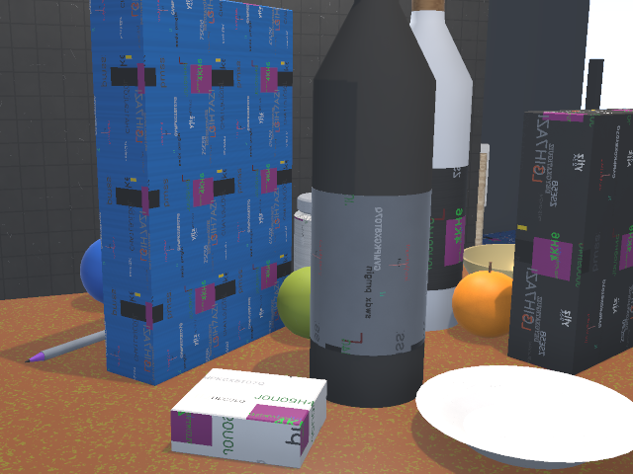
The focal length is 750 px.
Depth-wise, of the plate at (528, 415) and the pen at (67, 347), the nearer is the plate.
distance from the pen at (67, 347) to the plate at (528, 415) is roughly 380 mm
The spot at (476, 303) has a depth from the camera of 669 mm.
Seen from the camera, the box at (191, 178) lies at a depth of 582 mm.
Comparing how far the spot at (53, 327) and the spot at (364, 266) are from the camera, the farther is the spot at (53, 327).
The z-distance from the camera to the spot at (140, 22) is 522 mm.
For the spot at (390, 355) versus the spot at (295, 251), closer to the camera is the spot at (390, 355).
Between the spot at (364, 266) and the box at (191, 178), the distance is 158 mm.
